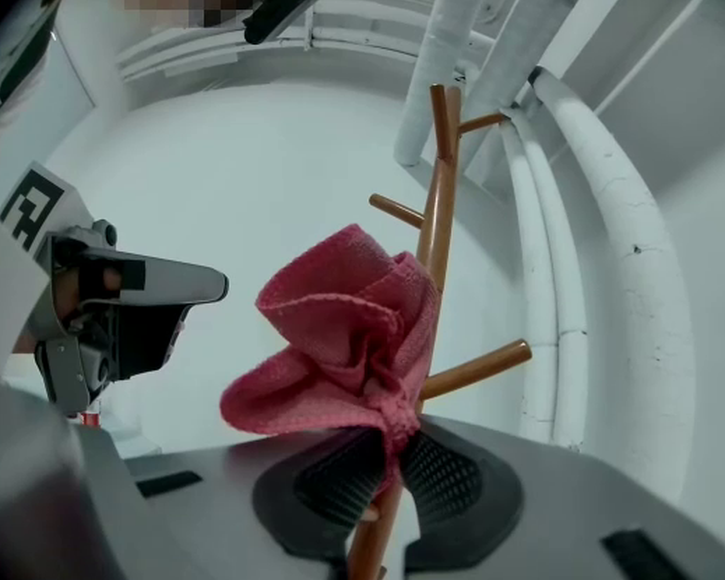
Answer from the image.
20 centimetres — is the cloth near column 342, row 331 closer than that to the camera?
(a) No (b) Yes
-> (b)
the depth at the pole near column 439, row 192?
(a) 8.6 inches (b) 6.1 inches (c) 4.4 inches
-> (a)
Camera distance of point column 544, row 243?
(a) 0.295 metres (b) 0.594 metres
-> (a)
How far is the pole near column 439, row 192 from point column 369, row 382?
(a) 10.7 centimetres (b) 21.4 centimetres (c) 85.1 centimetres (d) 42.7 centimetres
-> (b)
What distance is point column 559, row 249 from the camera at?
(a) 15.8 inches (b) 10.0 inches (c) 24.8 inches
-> (b)
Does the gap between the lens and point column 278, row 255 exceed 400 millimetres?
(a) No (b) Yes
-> (b)
